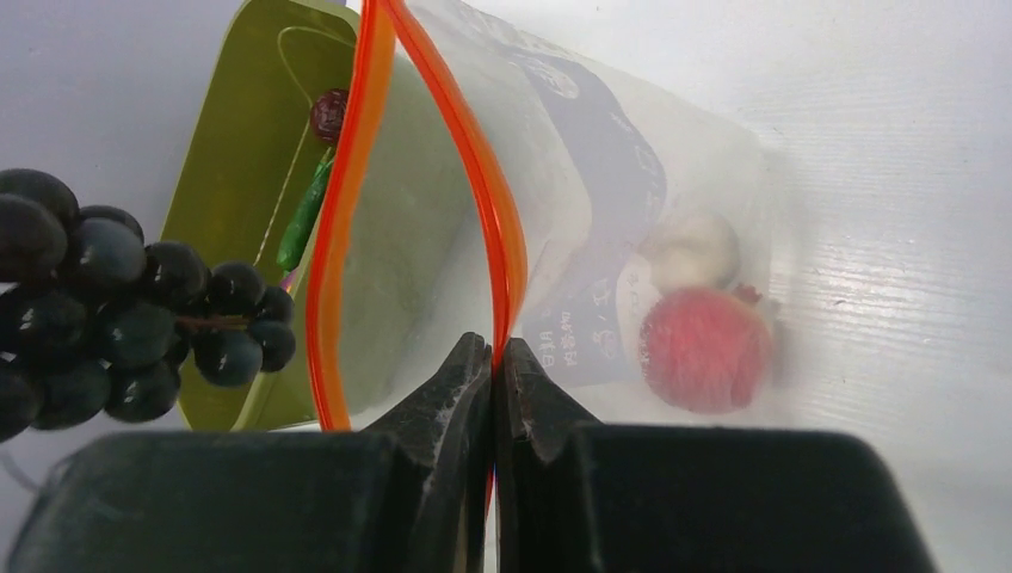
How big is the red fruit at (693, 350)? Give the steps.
True span ≈ 8.2 cm
Endpoints: (641, 352), (772, 349)
Span in pixels = √((772 − 641)² + (352 − 349)²) = 131 px
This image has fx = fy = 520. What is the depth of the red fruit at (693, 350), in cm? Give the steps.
Depth = focal length × true span / span in pixels = 520 × 8.2 / 131 = 32.5 cm
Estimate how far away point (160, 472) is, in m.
0.03
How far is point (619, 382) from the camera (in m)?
0.34
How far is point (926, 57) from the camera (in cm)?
29.6
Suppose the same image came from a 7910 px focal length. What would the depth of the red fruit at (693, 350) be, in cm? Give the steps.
Depth = focal length × true span / span in pixels = 7910 × 8.2 / 131 = 495.1 cm
